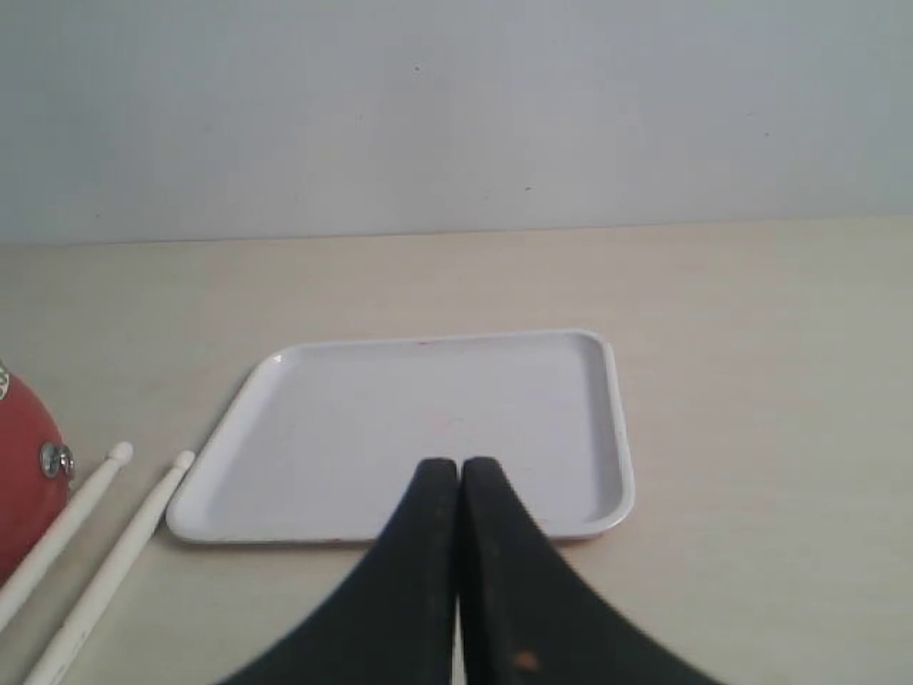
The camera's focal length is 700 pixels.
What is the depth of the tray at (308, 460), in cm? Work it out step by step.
Physical span ≈ 26.2 cm
Edge pixels: (208, 440), (623, 432)
Span in the image = √((623 − 208)² + (440 − 432)²) = 415 px
Depth = focal length × physical span ÷ span in the image = 700 × 26.2 ÷ 415 = 44.2 cm
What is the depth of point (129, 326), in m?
0.637
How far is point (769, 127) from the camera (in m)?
0.610
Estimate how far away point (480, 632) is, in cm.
7.9
